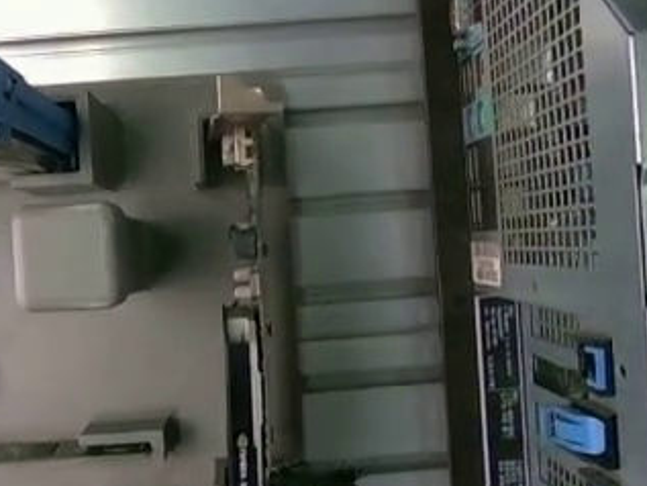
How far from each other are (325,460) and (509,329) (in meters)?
0.101

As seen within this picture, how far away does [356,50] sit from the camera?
0.363 m

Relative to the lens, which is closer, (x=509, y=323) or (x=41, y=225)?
(x=41, y=225)

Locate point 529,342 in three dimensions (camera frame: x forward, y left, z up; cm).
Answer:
(34.7, -8.7, -4.2)

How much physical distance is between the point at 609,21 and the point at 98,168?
198mm

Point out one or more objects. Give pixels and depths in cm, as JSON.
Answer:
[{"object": "gpu", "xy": [245, 378], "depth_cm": 28.1}]

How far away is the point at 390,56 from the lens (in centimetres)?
36.5

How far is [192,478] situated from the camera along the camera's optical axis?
0.353 m

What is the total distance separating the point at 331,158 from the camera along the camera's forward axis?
0.363 metres

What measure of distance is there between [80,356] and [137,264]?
0.248ft

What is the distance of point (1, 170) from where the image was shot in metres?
0.291

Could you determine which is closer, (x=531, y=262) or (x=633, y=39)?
(x=633, y=39)

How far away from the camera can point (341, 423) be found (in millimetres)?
364

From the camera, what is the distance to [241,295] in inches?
11.40

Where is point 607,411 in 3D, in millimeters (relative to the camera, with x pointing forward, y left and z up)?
(225, -78, -46)

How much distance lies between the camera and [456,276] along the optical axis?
1.152 feet

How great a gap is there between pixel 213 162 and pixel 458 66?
0.113m

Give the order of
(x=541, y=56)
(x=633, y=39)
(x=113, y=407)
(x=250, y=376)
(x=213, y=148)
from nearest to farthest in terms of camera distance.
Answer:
1. (x=633, y=39)
2. (x=541, y=56)
3. (x=250, y=376)
4. (x=213, y=148)
5. (x=113, y=407)
